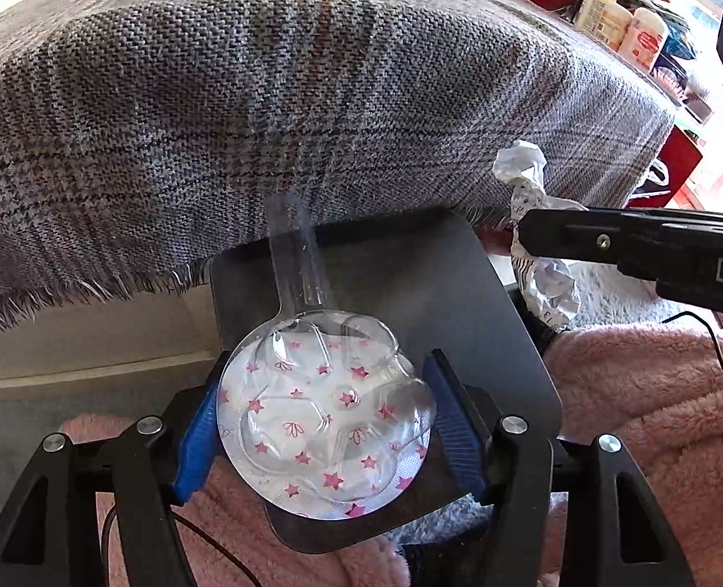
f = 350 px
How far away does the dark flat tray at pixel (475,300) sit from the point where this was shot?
9.1in, roughly.
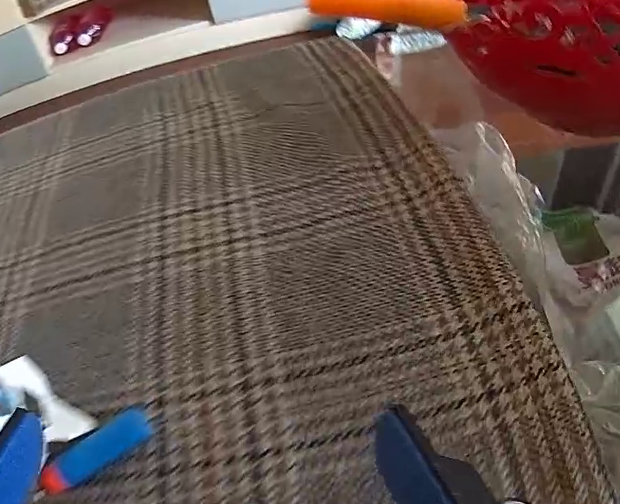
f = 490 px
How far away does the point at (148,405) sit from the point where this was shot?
6.6in, roughly.
